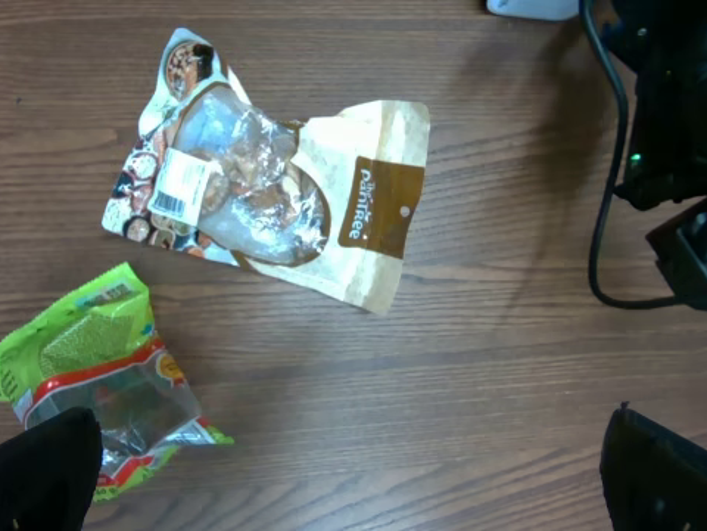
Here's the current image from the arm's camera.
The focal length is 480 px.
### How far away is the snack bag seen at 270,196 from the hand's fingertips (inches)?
11in

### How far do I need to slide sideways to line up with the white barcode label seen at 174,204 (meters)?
0.12m to the left

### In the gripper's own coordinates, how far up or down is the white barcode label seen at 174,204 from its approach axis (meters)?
0.04m down

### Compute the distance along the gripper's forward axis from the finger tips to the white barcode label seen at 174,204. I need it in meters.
0.26m

